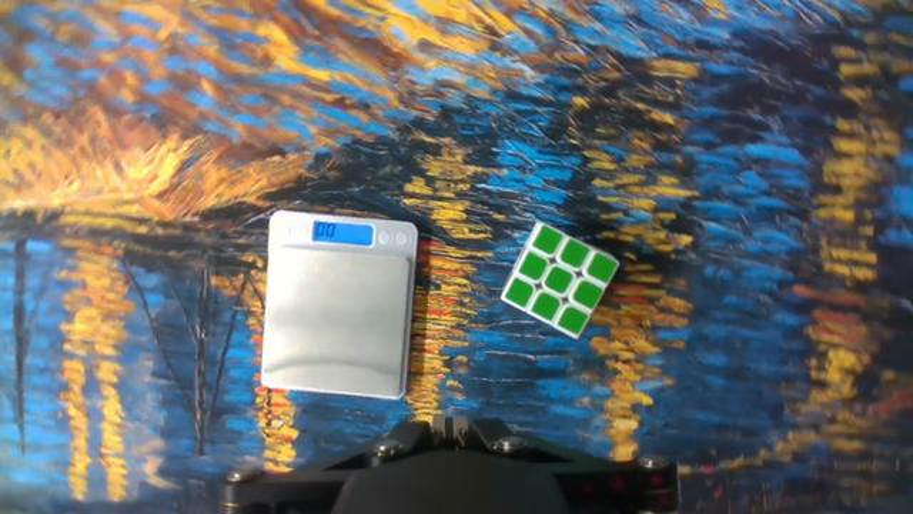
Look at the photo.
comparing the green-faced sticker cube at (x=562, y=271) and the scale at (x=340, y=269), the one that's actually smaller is the green-faced sticker cube.
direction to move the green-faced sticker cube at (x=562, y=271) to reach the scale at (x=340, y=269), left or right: left
